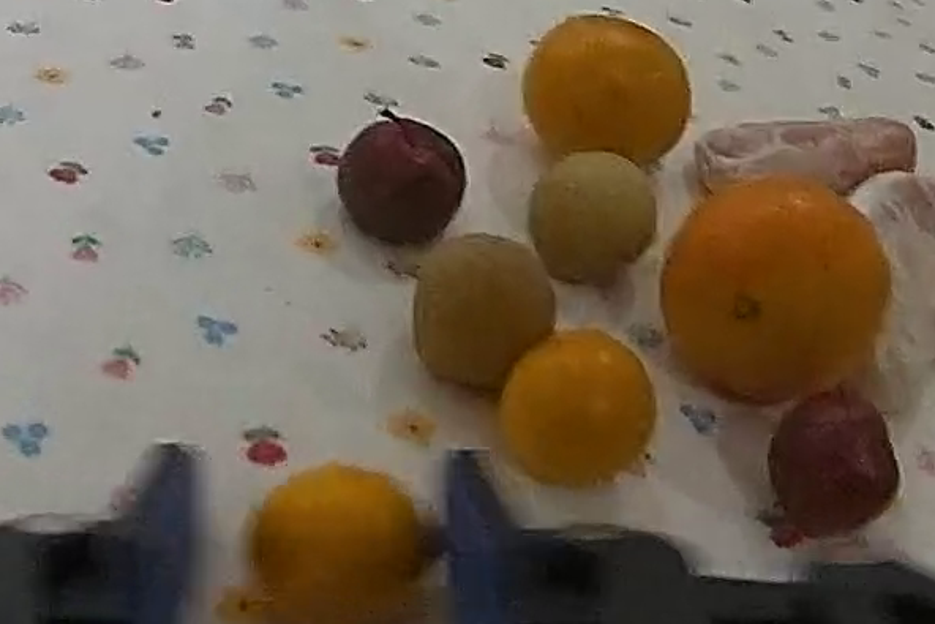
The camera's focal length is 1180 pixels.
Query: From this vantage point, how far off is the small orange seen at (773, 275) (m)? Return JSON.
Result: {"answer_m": 0.197}
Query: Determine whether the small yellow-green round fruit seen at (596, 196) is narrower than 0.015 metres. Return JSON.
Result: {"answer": false}
